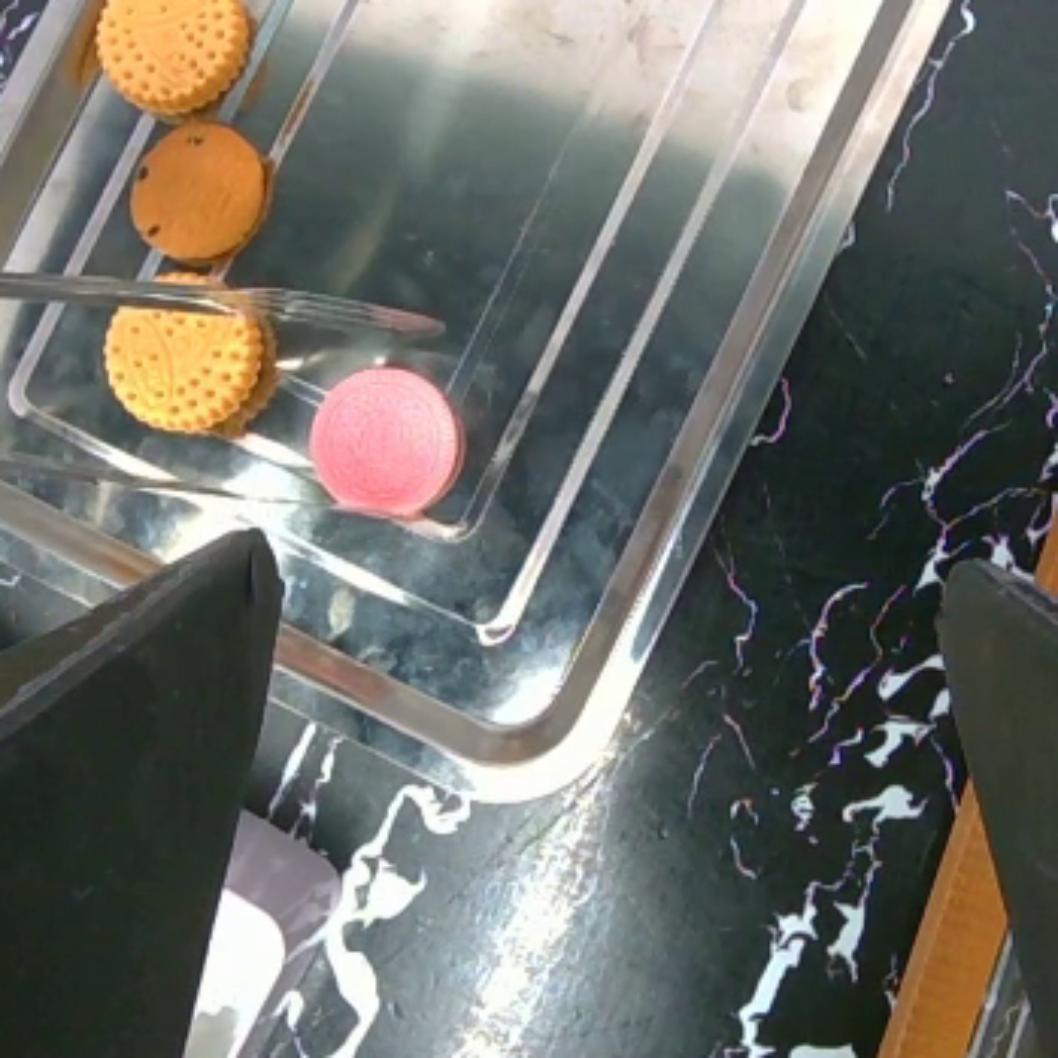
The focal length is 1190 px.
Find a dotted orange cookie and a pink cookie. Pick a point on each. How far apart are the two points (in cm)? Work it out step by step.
Dotted orange cookie: at (177, 31), depth ≈ 36.8 cm
Pink cookie: at (386, 441), depth ≈ 35.6 cm
Offset across the image ≈ 14.4 cm
Depth offset = 36.8 - 35.6 = 1.2 cm
Straight-line distance = √(offset across the image² + depth offset²) = √(14.4² + 1.2²) = 14.4 cm
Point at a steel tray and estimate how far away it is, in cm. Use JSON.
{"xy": [580, 131], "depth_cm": 36.9}
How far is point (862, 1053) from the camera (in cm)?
34.1
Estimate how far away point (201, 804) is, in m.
0.124
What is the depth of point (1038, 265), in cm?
35.7
